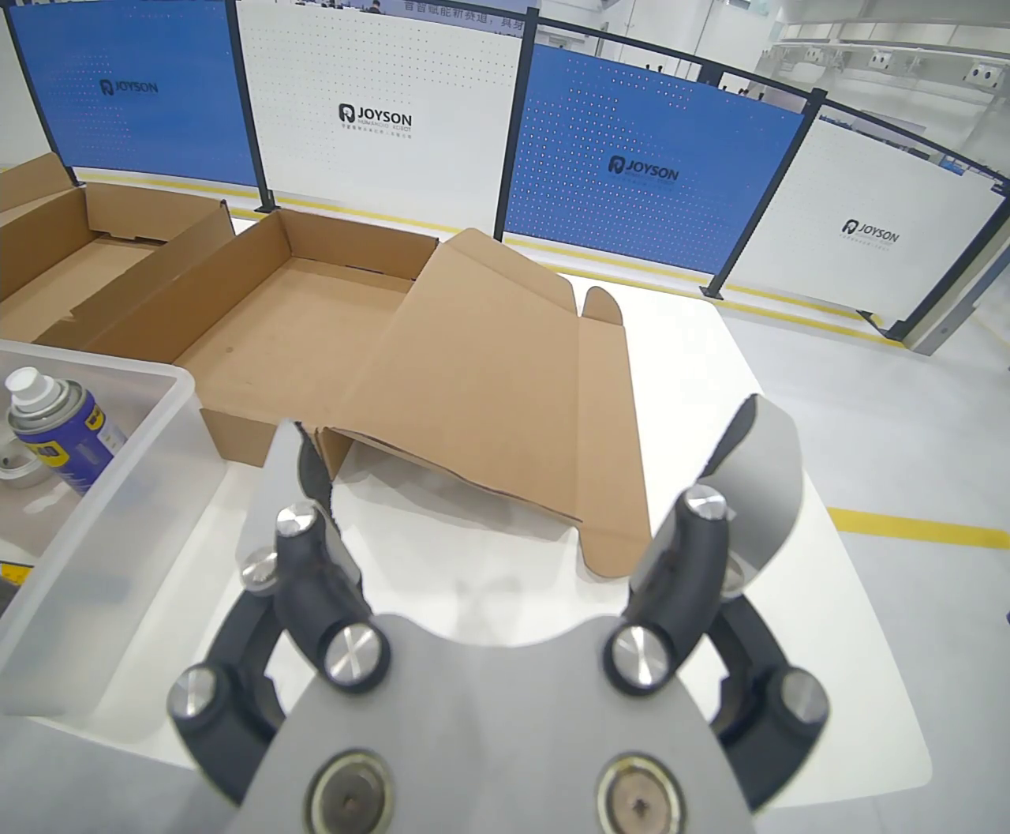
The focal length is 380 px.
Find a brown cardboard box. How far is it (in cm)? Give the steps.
Position in the image: (471, 369)
Edge pixels: (164, 285), (637, 433)
Size in the image = sqrt((637 - 164)**2 + (433 - 285)**2) = 496 px
Physical size ~ 48.0 cm
Distance = focal length * physical size / size in the image = 380 * 48.0 / 496 = 36.8 cm
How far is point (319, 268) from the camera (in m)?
0.499
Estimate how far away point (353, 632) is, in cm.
5.8
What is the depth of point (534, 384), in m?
0.373
